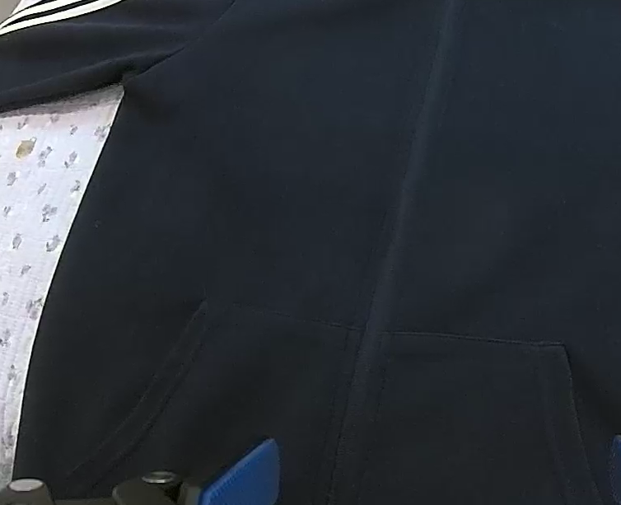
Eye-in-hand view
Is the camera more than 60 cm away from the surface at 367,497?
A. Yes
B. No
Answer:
B
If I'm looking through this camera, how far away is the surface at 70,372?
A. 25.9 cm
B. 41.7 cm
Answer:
B
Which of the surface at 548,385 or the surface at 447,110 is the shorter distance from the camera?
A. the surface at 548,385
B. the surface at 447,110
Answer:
A
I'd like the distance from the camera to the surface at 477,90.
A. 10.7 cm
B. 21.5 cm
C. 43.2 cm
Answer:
C
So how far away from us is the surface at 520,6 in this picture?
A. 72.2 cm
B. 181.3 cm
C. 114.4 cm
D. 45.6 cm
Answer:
D
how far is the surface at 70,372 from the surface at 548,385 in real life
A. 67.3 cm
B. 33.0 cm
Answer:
B
